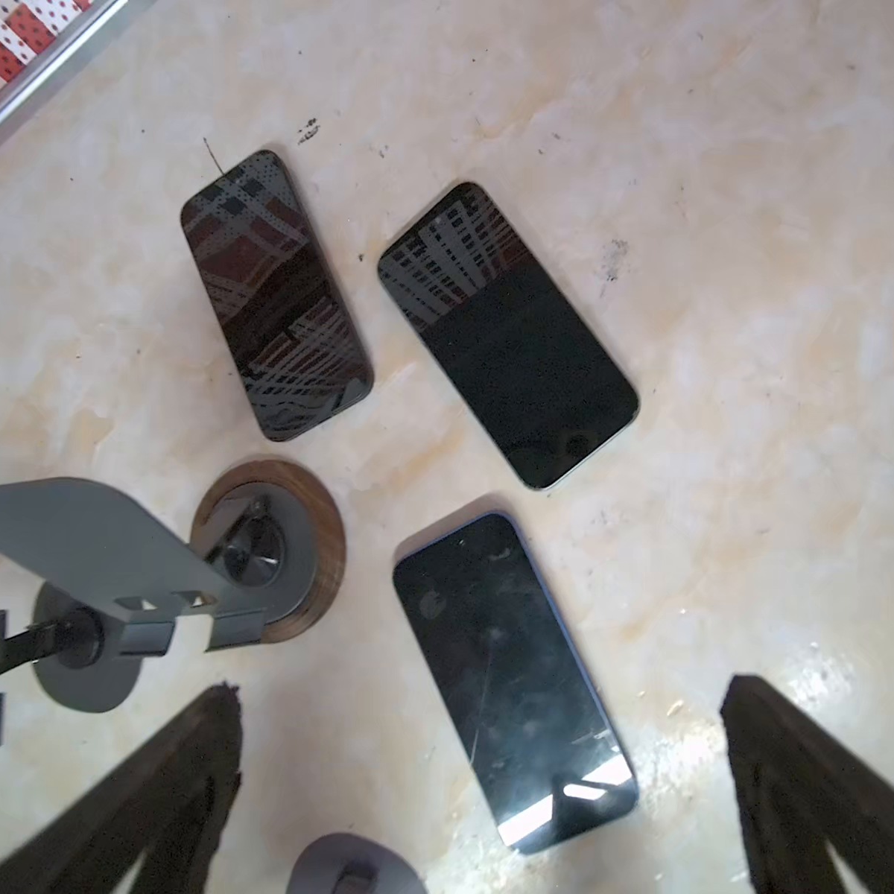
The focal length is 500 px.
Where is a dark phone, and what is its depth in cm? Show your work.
Pixel: (284, 318)
Edges: (220, 177), (325, 419)
Size in the image = √((325 − 220)² + (419 − 177)²) = 264 px
True size ≈ 14.9 cm
Depth = focal length × true size / size in the image = 500 × 14.9 / 264 = 28.2 cm
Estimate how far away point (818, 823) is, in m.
0.071
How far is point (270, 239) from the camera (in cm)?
28.5
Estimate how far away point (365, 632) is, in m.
0.269
